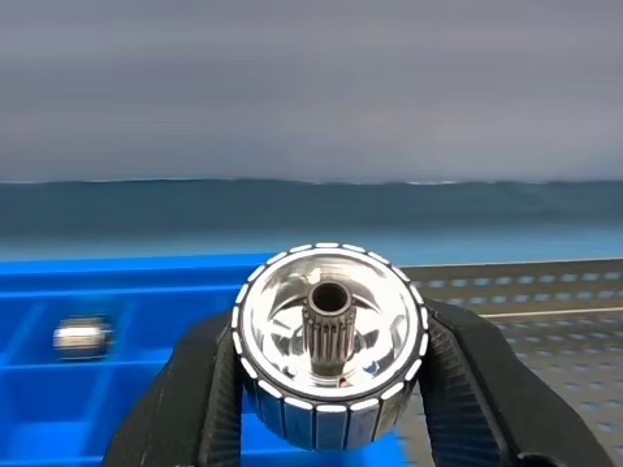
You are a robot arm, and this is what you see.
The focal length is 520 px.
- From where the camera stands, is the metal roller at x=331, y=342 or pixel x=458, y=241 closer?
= metal roller at x=331, y=342
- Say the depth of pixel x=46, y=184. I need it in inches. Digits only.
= 20.1
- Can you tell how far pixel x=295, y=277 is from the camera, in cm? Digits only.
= 9.2
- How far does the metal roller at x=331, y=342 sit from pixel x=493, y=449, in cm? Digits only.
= 2.8
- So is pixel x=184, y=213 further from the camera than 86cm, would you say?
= No.
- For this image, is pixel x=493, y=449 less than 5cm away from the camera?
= No.
